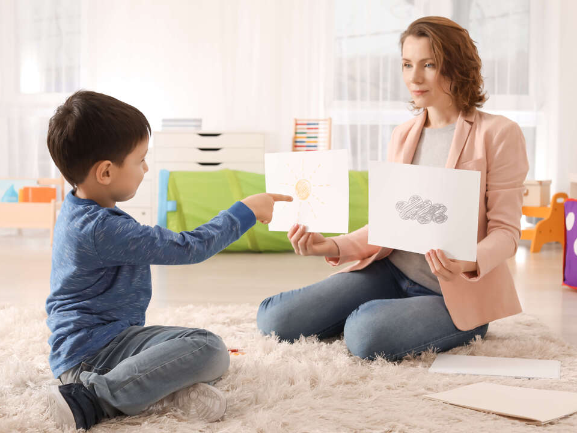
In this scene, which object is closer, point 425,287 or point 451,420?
point 451,420

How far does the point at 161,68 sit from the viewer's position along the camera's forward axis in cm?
456

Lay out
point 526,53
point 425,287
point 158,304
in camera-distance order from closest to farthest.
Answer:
point 425,287 < point 158,304 < point 526,53

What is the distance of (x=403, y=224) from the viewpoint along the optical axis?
4.54 ft

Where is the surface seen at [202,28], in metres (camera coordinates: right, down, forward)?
(-0.61, -1.33, 4.53)

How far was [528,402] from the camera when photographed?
1165 mm

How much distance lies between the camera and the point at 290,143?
4547mm

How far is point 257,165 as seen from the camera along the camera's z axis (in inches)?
163

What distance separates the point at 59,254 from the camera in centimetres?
116

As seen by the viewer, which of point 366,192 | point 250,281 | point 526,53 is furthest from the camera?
point 526,53

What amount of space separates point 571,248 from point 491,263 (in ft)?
4.07

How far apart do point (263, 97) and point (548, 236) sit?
212 cm

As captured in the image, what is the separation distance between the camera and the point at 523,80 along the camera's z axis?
441cm

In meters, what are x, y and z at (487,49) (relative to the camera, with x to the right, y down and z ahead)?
(1.37, -1.15, 4.37)

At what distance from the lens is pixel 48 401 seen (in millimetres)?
1086

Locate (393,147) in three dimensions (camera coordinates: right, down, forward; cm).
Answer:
(28, -18, 168)

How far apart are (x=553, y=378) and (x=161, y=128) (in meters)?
3.36

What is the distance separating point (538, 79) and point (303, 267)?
8.23ft

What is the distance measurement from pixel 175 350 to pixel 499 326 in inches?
41.7

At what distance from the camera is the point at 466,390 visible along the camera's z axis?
124cm

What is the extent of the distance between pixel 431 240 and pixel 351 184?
2.02 metres

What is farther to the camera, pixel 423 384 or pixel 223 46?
pixel 223 46

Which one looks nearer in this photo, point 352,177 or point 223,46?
point 352,177
